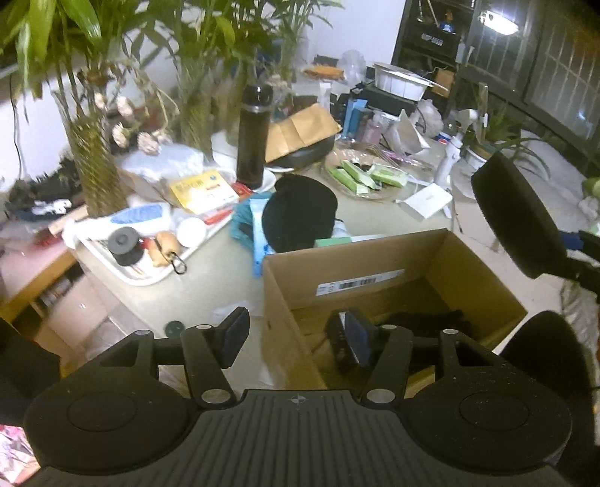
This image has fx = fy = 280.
The tall black bottle has a width of 6.0 cm.
The 3D distance between the tall black bottle located at (253, 135) and the cardboard box located at (483, 270) comes to 48.5 cm.
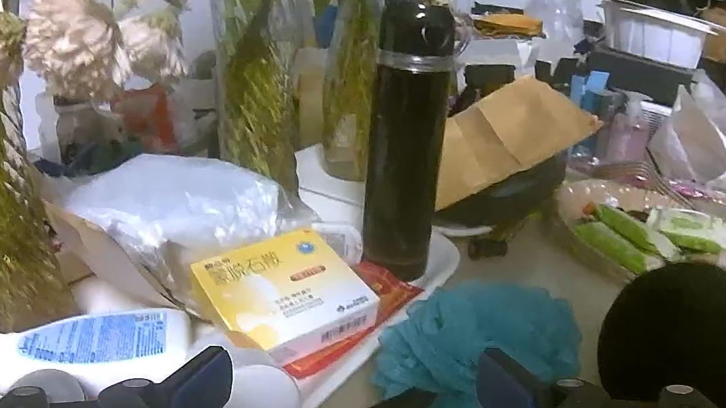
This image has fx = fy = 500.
The black thermos has a width of 6.1 cm.
The 3D distance between the white tray located at (443, 257) and the black thermos located at (405, 142) comes to 12.8 cm.
